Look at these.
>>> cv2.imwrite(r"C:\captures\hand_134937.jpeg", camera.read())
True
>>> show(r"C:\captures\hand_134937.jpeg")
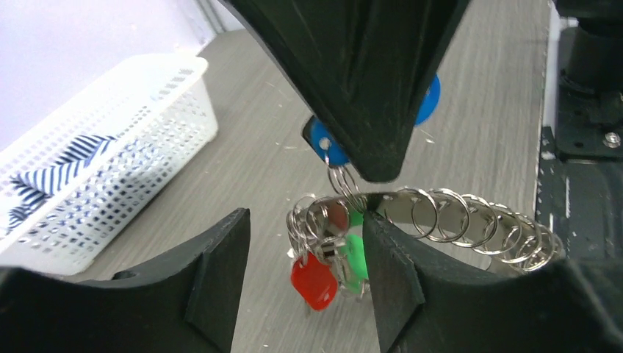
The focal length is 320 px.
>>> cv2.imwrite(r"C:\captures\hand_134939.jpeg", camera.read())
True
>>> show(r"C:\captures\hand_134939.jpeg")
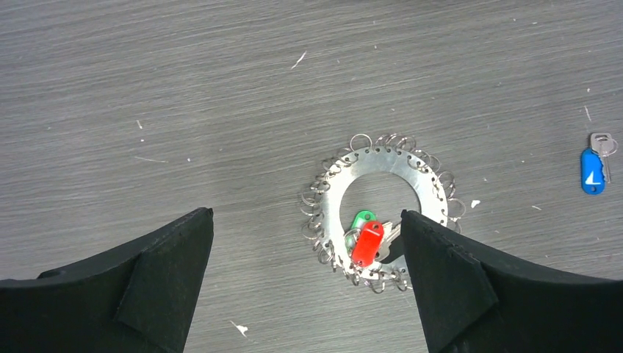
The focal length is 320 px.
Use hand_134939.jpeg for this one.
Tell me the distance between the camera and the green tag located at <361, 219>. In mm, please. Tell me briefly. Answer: About 335 mm from the camera.
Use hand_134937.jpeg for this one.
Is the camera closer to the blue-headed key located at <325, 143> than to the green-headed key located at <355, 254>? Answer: yes
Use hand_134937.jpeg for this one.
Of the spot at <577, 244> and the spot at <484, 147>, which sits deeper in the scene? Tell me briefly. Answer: Farther: the spot at <484, 147>
